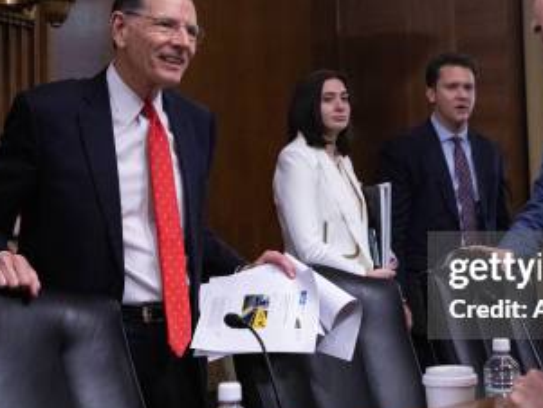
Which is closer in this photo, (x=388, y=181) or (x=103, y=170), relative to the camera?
(x=103, y=170)

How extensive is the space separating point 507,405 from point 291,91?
3.94 metres

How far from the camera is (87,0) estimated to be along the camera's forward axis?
422 cm

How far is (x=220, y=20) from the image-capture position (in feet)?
16.3

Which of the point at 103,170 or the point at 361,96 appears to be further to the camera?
the point at 361,96

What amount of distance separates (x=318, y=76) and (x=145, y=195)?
154 cm

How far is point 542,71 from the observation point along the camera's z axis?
529 cm

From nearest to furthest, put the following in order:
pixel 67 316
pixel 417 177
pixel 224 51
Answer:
1. pixel 67 316
2. pixel 417 177
3. pixel 224 51

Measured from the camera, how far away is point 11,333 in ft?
5.52

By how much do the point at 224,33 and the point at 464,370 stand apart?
3.37 m

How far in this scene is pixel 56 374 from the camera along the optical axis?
1.73m

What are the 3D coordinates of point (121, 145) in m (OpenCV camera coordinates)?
(-0.32, -0.13, 2.43)

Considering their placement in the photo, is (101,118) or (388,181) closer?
(101,118)

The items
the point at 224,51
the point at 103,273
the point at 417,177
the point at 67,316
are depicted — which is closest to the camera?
the point at 67,316

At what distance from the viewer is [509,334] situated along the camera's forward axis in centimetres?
244

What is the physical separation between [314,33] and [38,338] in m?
4.07

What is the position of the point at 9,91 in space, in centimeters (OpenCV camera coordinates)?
(-86, -37, 372)

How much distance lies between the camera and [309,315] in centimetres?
199

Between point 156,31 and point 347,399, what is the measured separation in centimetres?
91

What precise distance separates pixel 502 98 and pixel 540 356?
3083mm

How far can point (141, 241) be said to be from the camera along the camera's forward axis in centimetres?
236

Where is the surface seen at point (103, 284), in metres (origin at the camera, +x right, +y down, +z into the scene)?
(-0.34, 0.16, 2.32)

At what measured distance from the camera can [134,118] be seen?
2.46 meters
